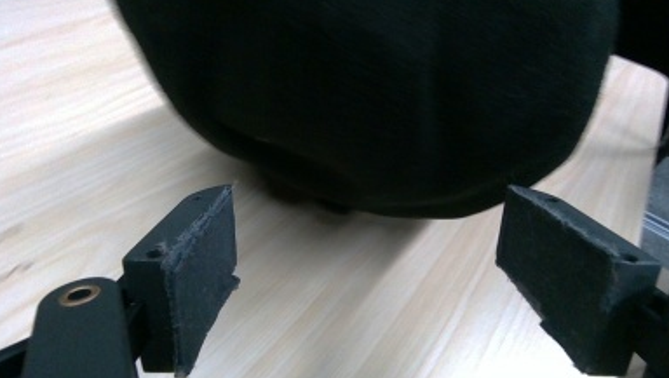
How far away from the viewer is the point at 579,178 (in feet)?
1.032

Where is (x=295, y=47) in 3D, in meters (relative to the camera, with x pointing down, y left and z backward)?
(-0.047, 0.013, -0.124)

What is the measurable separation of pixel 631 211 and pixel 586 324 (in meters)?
0.289

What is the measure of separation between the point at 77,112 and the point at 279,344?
0.747ft

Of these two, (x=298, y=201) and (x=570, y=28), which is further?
(x=298, y=201)

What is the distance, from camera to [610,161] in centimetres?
34.2

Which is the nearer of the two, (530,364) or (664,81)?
(530,364)

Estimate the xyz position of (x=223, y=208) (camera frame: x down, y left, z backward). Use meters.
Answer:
(0.005, 0.027, -0.091)

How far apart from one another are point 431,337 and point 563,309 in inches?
5.13

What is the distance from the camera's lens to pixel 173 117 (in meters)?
0.289

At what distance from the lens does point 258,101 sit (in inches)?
5.73

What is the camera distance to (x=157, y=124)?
0.280m

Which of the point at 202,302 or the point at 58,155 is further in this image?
the point at 58,155

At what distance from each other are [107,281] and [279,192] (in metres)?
0.187

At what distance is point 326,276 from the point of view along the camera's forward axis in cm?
21.5

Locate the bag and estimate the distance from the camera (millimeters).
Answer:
(366,81), 126 millimeters

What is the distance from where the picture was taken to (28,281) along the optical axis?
18.6cm

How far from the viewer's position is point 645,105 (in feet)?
1.420
